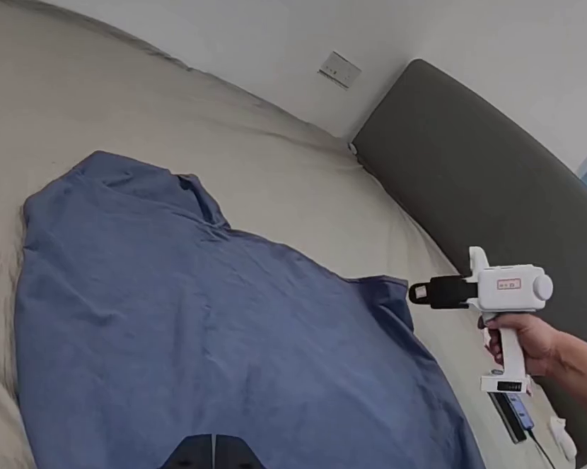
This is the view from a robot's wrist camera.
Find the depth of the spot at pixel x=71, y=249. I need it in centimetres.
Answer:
Somewhere near 34 centimetres.
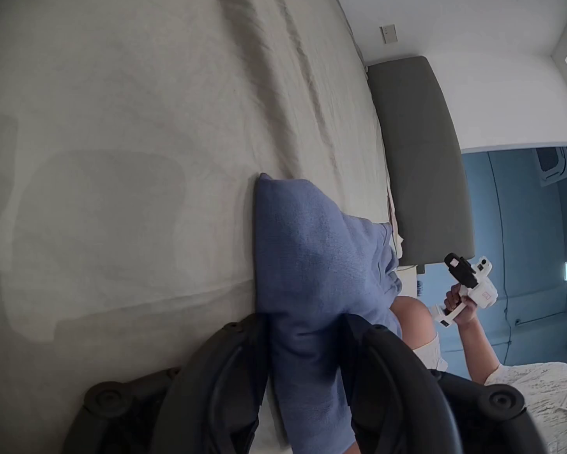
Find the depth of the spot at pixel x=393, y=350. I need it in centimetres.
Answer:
Somewhere near 6 centimetres.
